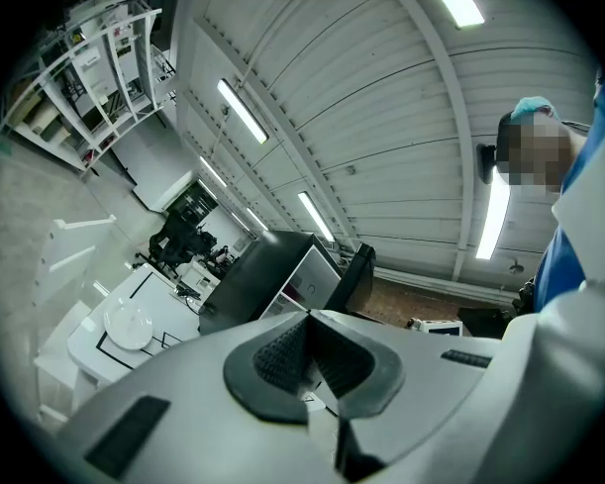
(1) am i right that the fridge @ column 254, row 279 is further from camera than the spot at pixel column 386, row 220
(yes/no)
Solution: no
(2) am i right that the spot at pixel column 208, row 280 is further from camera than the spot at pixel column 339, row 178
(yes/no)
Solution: yes
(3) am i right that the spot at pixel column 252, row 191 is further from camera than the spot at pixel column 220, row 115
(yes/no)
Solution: yes
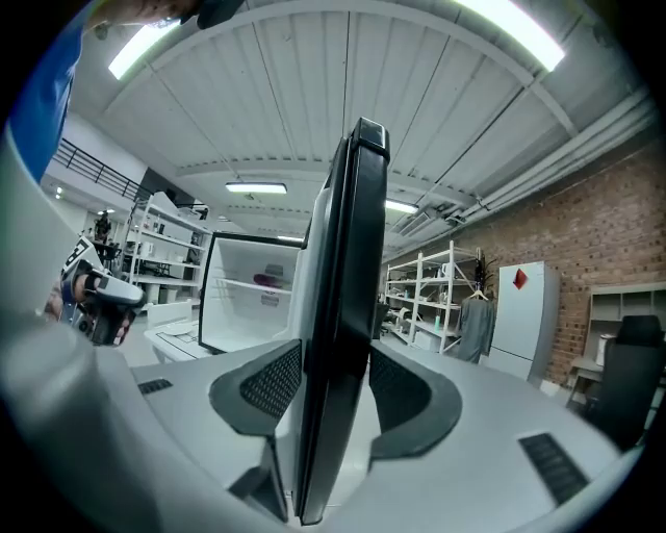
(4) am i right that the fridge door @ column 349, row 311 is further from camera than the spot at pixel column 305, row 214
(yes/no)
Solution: no
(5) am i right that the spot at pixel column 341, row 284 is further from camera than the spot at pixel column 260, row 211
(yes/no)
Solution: no
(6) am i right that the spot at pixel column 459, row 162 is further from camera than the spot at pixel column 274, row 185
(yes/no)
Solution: no
